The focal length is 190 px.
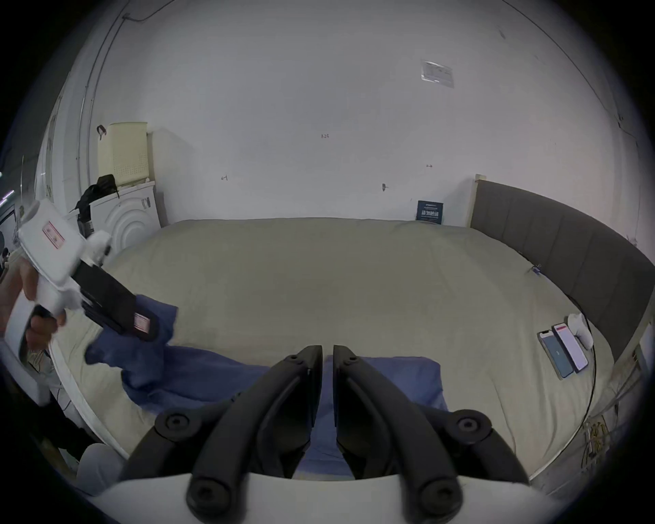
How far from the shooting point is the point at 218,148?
0.954m

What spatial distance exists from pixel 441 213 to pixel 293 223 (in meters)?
0.897

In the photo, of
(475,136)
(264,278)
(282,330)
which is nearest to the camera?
(282,330)

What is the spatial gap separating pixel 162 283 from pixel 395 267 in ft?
2.296

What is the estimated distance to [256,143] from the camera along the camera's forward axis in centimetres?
94.3

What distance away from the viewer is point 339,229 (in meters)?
0.856

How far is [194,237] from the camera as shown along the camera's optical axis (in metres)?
0.810

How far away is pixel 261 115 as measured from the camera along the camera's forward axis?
33.96 inches

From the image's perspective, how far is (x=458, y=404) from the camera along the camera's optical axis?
0.620 ft

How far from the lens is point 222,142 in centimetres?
93.5

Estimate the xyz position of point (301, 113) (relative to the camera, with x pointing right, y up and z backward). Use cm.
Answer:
(-14.1, 82.0, -85.5)

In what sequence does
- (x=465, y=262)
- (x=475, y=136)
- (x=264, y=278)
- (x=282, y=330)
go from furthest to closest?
(x=475, y=136) > (x=465, y=262) > (x=264, y=278) > (x=282, y=330)

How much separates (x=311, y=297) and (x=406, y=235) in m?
0.563

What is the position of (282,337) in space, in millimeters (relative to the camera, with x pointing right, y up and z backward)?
(-79, -131, -316)

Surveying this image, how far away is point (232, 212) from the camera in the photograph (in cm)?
113.9

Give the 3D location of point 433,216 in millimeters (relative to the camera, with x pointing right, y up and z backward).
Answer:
(656, 283, -1067)

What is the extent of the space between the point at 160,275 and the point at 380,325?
671 mm

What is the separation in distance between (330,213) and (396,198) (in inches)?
15.77

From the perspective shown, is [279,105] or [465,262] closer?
[465,262]

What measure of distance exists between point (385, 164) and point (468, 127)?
0.634 m

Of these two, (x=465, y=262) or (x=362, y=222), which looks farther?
(x=362, y=222)

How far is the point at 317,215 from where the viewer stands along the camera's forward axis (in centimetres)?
112.3

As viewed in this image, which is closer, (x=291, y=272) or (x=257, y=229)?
(x=291, y=272)
